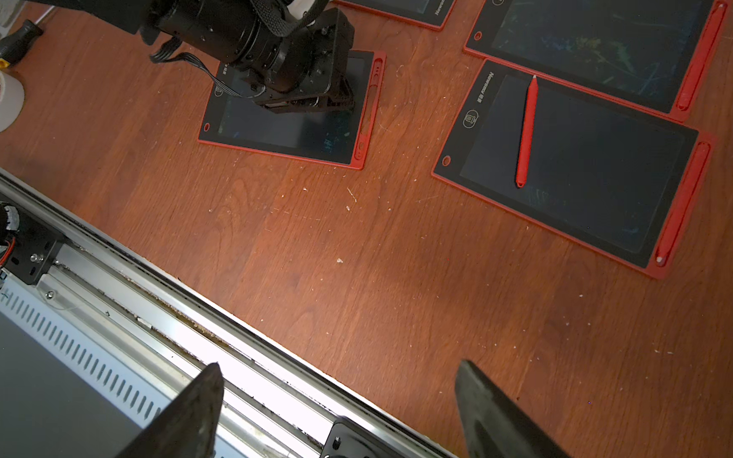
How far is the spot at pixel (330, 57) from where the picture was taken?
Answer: The z-distance from the camera to the spot at pixel (330, 57) is 0.242 m.
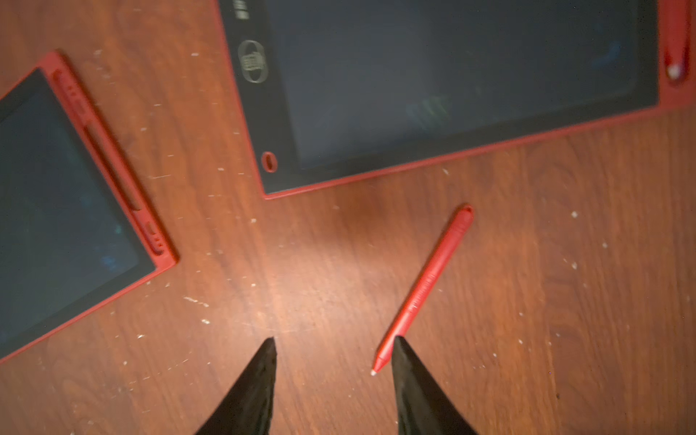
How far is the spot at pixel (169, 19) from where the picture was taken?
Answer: The z-distance from the camera to the spot at pixel (169, 19) is 0.136 m.
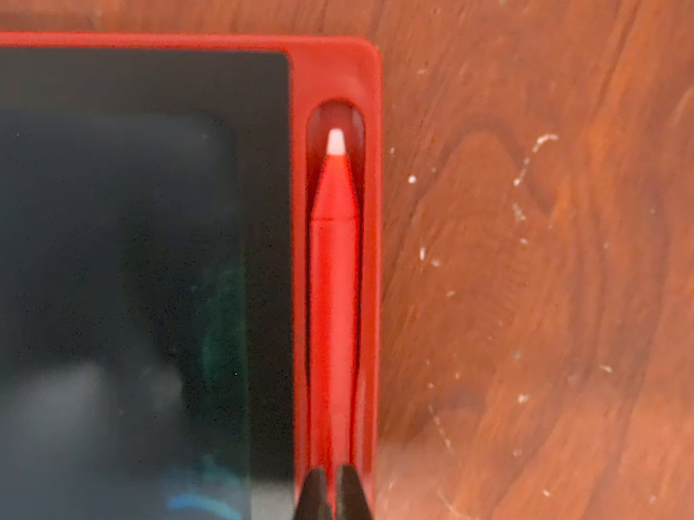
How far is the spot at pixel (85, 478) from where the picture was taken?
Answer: The z-distance from the camera to the spot at pixel (85, 478) is 0.102 m.
